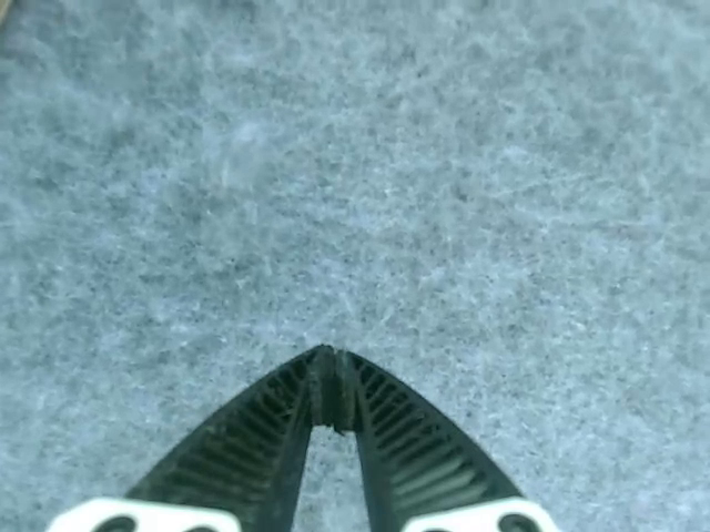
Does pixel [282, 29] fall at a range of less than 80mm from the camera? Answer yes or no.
no
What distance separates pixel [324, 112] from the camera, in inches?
approx. 5in
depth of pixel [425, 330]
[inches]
approx. 5in
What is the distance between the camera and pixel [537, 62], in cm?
approx. 13cm
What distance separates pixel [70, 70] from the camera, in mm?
approx. 123mm
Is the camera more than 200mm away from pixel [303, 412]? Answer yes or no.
no
